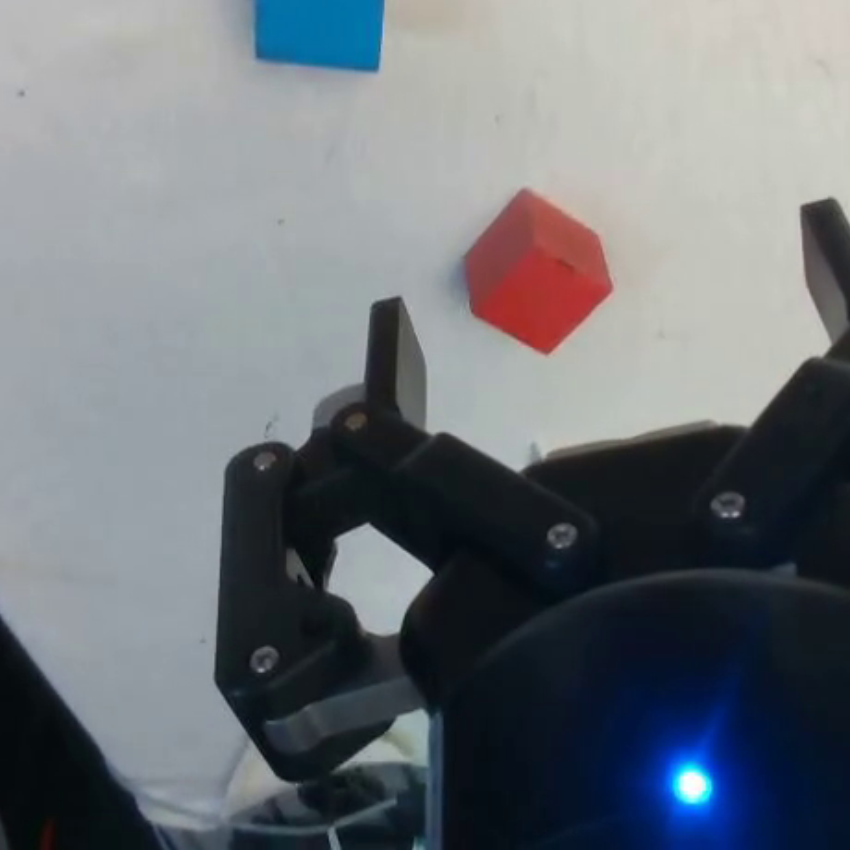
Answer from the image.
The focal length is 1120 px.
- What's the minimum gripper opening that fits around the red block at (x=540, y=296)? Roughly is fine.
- 7 centimetres wide.
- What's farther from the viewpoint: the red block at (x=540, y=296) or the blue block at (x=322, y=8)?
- the red block
